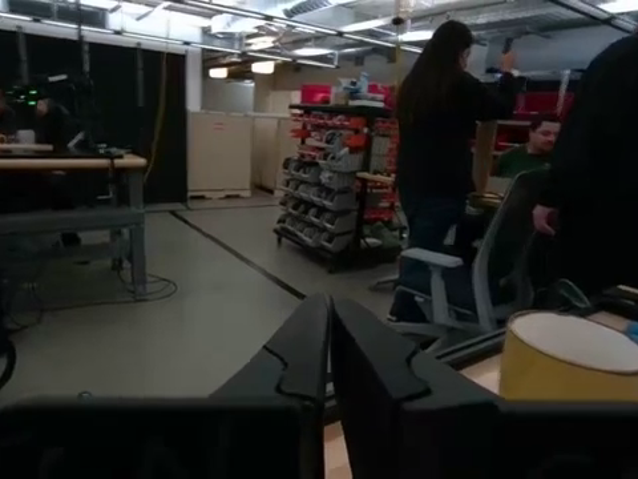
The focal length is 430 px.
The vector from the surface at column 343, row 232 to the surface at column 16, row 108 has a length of 2.4 metres.
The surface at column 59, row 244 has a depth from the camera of 2.8 metres.
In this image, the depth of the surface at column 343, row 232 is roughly 3.6 metres.
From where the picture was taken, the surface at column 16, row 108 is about 2.4 metres away.
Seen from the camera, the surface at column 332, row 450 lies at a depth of 0.4 metres.
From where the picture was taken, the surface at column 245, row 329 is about 2.4 metres away.
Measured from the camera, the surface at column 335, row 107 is 3.3 metres away.
